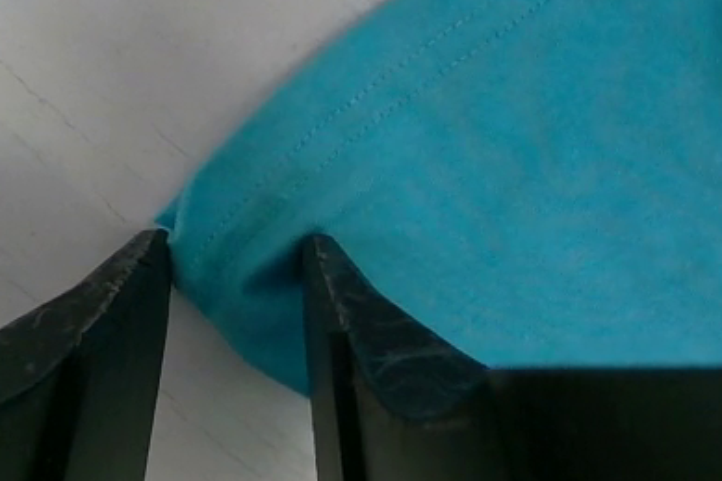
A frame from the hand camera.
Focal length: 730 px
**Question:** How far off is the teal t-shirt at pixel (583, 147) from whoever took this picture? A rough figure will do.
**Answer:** 0.14 meters

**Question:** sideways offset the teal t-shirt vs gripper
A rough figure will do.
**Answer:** right by 0.07 meters

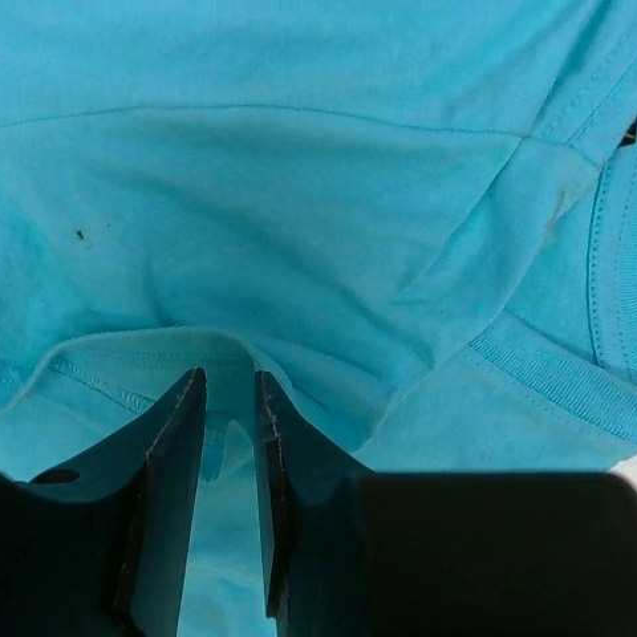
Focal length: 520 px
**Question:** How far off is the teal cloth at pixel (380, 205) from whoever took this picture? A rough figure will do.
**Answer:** 0.15 meters

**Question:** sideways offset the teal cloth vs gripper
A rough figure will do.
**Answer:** right by 0.04 meters

